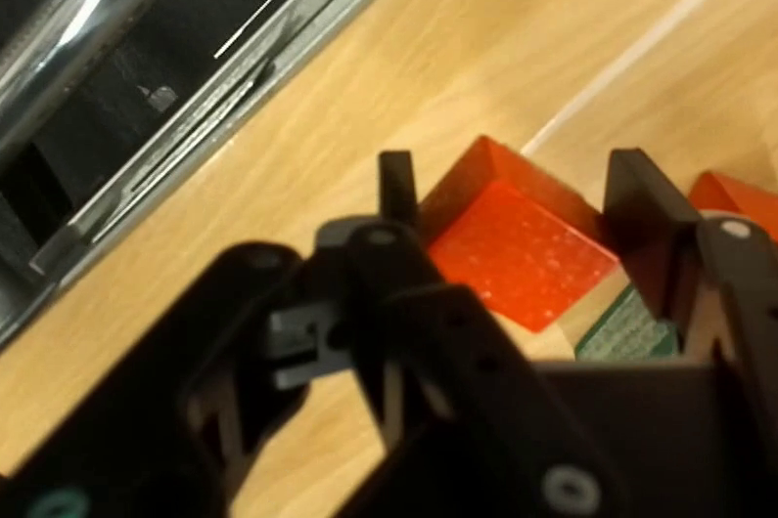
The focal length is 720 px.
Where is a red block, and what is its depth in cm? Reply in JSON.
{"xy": [508, 223], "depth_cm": 15.1}
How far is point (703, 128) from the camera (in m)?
0.20
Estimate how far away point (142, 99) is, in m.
1.19
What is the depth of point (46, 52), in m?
0.22
